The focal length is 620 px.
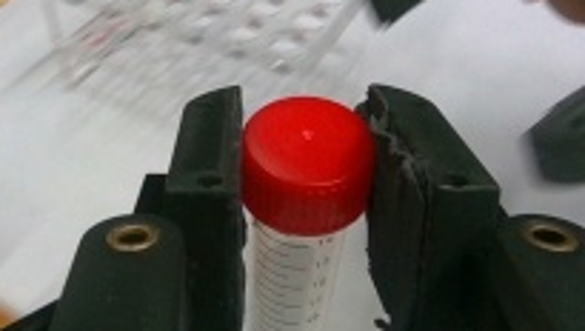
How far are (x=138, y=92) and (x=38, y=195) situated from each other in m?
0.087

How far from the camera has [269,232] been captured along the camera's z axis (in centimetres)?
9.2

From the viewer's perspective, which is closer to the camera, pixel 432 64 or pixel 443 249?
pixel 443 249

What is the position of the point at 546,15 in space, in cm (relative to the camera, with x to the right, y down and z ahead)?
(17.0, -10.2, 42.4)

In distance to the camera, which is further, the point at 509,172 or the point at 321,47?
the point at 509,172

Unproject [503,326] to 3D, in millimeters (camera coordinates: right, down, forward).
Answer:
(23, 18, 72)

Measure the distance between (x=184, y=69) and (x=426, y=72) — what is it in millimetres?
148

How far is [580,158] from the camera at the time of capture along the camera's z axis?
146 mm

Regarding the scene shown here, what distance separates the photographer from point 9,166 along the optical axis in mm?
316

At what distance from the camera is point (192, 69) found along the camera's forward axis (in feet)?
1.227

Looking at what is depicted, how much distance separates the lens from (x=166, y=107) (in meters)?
0.351

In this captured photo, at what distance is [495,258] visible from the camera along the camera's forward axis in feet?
0.235

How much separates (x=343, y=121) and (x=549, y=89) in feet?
1.050

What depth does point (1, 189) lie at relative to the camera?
0.307 m

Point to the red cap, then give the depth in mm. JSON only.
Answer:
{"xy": [306, 164], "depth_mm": 84}

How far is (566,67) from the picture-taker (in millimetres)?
388

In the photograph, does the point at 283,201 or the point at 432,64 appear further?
the point at 432,64

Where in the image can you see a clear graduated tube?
(289, 303)

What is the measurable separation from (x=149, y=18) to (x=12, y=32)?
0.504 ft
